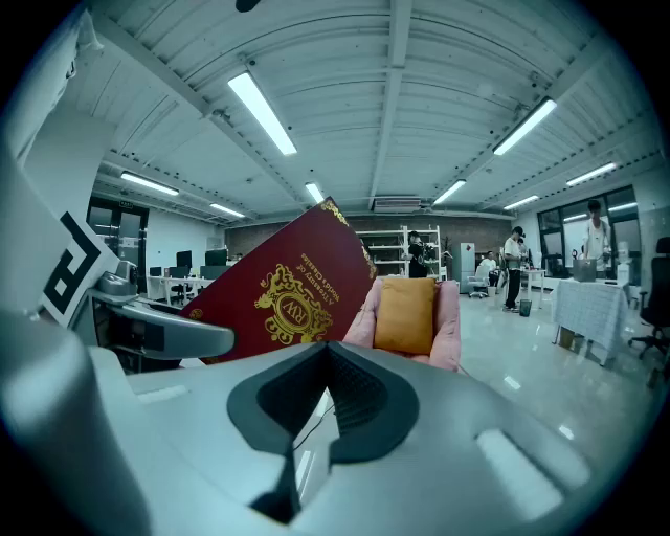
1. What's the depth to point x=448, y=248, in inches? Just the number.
161.8
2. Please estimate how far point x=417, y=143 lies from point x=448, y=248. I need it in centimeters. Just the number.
332.4
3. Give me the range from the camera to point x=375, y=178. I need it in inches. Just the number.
115.0
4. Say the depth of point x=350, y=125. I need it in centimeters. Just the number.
172.2
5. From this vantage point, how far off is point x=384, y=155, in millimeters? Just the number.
2167
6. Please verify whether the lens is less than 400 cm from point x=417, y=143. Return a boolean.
true
